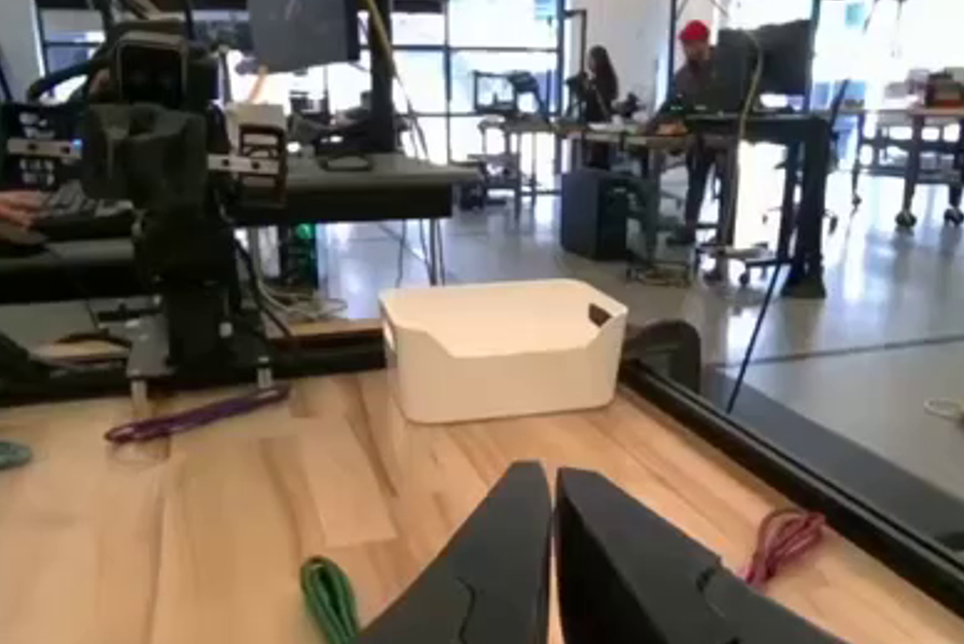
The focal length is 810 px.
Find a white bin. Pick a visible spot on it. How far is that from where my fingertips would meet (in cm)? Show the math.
Where the fingertips would meet: pixel (560, 490), depth ≈ 10.9 cm
White bin: pixel (495, 374), depth ≈ 63.9 cm
Ahead = object depth − fingertip depth = 63.9 − 10.9 = 53.0 cm
Right of the fingertips ≈ 0.1 cm
Down from the fingertips ≈ -0.2 cm
Total distance = √(ahead² + right² + down²) = √(53.0² + 0.1² + (-0.2)²) = 53.0 cm
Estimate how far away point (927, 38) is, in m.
5.112
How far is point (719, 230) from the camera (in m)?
4.578
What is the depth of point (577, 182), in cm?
494.0
